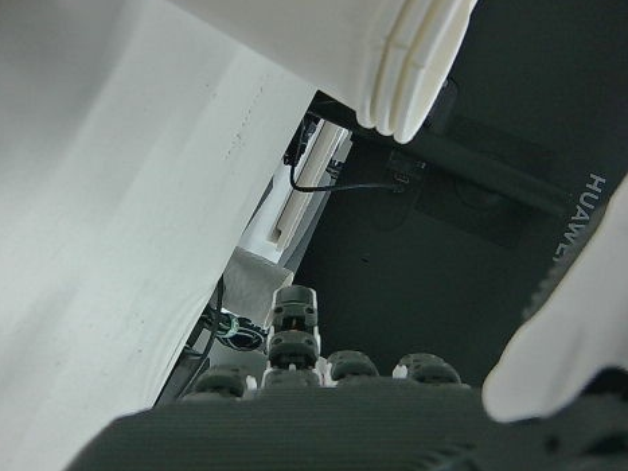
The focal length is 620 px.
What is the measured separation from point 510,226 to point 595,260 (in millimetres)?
648

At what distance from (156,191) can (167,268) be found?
8.2 cm

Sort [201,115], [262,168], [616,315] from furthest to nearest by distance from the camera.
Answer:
[262,168] → [201,115] → [616,315]

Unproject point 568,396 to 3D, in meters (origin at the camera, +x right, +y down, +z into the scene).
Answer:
(0.031, 0.020, 0.079)

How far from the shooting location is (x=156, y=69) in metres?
0.269

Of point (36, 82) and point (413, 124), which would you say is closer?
point (413, 124)

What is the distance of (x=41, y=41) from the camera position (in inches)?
7.60

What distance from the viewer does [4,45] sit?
180 mm

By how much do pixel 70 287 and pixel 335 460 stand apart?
23.3 centimetres

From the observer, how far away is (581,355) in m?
0.079

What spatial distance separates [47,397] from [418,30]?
0.881 ft

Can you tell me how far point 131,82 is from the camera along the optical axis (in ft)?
0.837

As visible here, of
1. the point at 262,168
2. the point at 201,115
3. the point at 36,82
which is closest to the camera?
the point at 36,82

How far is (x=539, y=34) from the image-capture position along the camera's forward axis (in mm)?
709

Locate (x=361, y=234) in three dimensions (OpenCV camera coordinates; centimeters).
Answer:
(5.5, -0.1, 74.0)

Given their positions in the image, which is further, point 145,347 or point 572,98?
point 572,98

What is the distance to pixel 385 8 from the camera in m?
0.144

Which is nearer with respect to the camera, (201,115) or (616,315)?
(616,315)

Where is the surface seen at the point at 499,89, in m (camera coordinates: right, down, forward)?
(0.212, -0.167, 0.714)

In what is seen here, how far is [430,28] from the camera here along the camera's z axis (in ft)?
0.471

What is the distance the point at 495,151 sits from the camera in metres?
0.711

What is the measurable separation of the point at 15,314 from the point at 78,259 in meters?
0.039

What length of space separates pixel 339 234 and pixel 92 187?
0.499 metres
